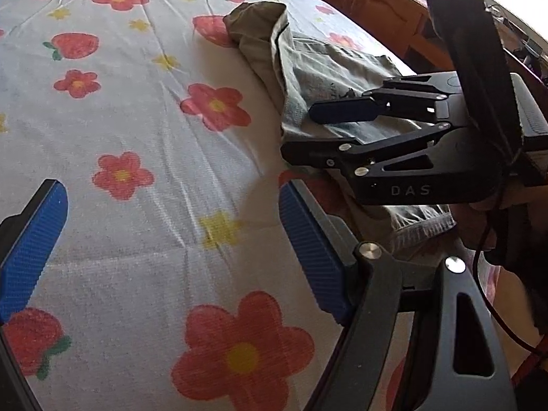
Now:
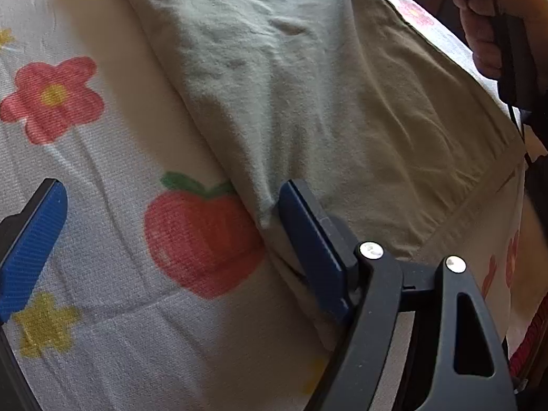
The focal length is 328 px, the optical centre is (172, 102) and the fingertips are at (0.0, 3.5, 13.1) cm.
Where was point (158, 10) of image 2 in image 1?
[281, 72]
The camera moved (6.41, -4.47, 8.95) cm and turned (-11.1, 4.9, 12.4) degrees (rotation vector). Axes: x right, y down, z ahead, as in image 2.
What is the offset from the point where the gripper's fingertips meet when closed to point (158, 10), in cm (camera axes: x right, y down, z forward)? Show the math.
Match in image 1: (281, 72)
Lens distortion: too large to triangulate
Depth ≈ 17.5 cm
Right of the camera ≈ -0.7 cm
Down from the camera ≈ -5.1 cm
Offset = (right, down, depth) - fingertips = (-0.7, -5.1, 17.5) - (0.0, 3.5, 13.1) = (-0.7, -8.6, 4.4) cm
If I closed now, would that point be between the fingertips? no
